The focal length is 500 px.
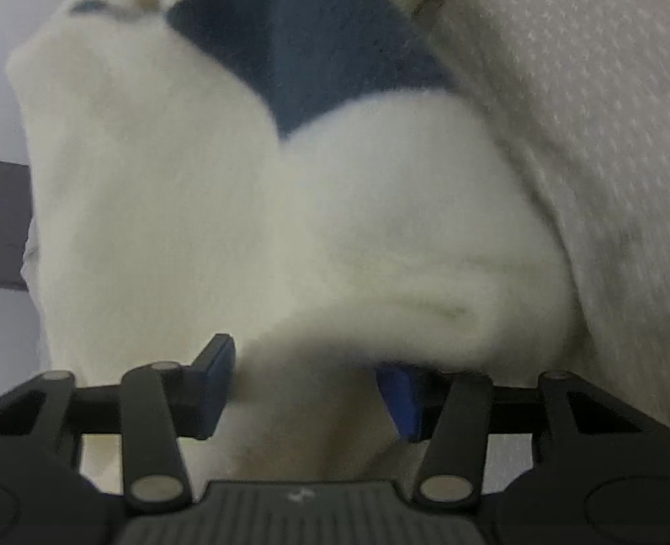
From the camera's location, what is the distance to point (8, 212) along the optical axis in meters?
1.694

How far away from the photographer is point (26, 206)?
1702mm

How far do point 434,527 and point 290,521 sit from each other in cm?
1.8

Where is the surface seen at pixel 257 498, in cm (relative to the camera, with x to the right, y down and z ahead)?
(-1.0, 2.9, 5.9)

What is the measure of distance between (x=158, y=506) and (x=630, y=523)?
6.0 centimetres

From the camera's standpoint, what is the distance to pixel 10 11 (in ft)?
3.271

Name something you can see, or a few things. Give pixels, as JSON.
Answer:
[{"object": "bed cover", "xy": [662, 50]}, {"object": "blue band", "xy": [316, 36]}]

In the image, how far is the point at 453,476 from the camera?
2.50 inches

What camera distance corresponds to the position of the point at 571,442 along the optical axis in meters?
0.067

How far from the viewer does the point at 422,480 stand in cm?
6.3

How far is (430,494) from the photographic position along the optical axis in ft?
0.196

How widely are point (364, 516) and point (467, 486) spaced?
0.048 ft

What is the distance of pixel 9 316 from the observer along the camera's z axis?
2.093 meters

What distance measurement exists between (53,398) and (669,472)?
0.102 metres

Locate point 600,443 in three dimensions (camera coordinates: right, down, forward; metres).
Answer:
(0.040, 0.026, 0.065)
